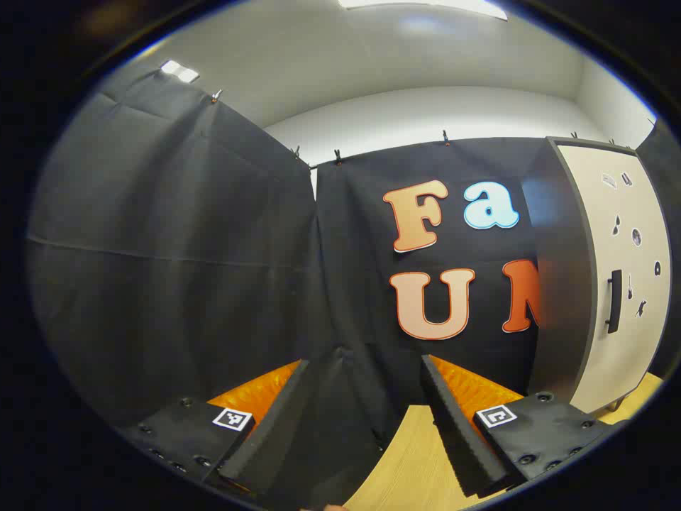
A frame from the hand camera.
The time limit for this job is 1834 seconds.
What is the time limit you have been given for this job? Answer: 1834 seconds
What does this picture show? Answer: It shows your gripper facing black cloth decorated with large letters, next to a cabinet with a pale door.
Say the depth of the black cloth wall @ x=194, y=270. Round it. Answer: It's roughly 44 centimetres from the lens.
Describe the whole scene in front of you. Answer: Two dark gripper jaws with orange inner parts reach into view, above a pale wood-coloured surface. Black cloth hangs around the space, with large colourful letters on it, and a cabinet with a pale door and a black handle stands on the right. Above the cloth are a pale wall and ceiling with lights.
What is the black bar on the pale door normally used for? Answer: Pulling the door open
